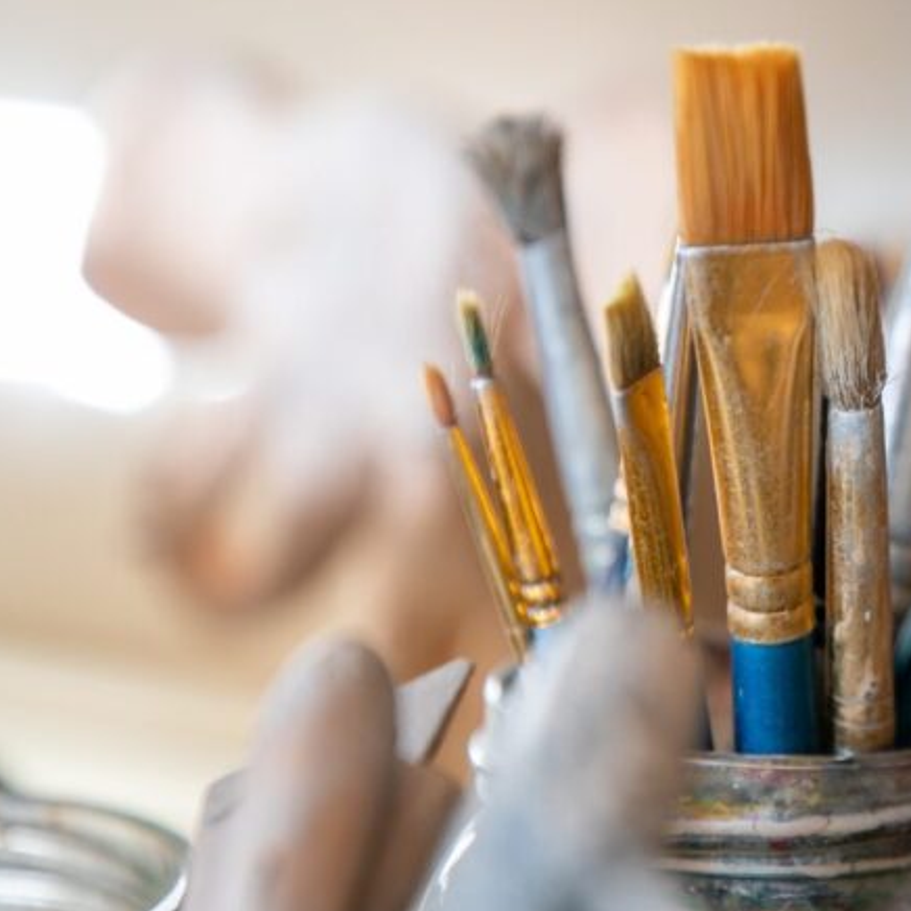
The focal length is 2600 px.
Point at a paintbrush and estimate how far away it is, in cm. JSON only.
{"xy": [755, 366], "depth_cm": 30.0}
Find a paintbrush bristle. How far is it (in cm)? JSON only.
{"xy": [740, 145], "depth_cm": 29.3}
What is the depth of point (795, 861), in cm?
29.8
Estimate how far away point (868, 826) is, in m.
0.300
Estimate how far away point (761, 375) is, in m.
0.300
